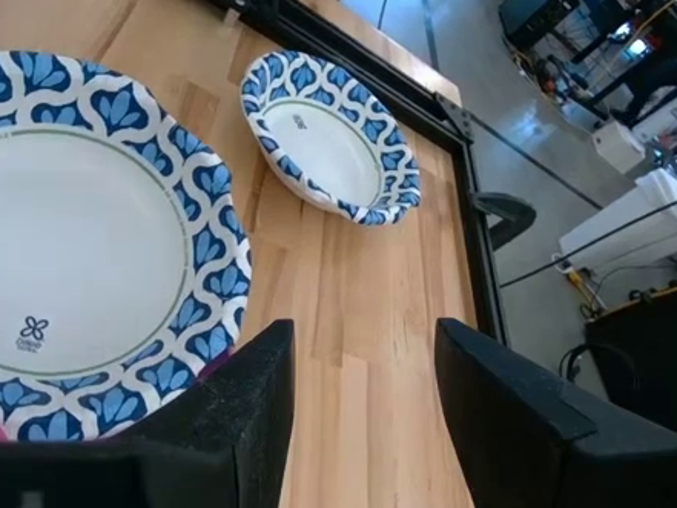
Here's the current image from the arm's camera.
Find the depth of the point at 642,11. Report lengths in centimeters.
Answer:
Approximately 372.0 centimeters
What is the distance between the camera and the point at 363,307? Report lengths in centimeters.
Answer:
Approximately 40.0 centimeters
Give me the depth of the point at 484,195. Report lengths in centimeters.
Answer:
Approximately 55.6 centimeters
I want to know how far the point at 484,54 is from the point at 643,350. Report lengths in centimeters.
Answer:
Approximately 239.8 centimeters
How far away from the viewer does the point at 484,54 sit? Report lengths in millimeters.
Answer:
Approximately 3615 millimeters
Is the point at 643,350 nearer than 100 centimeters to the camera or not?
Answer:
No
